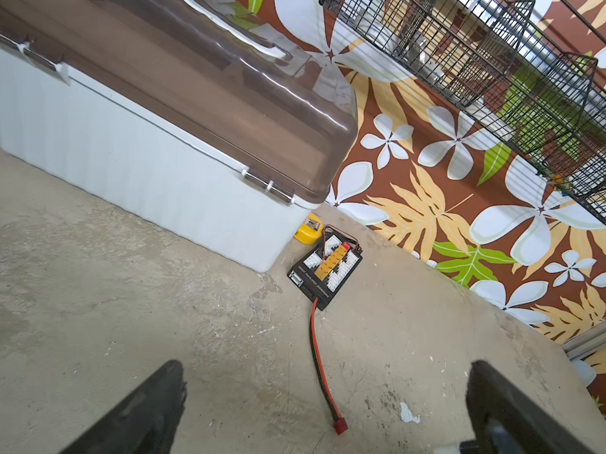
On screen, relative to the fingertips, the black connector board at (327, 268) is higher.
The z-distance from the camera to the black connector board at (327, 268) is 0.41 meters.
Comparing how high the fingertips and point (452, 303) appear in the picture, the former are lower.
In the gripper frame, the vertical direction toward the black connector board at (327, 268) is down.
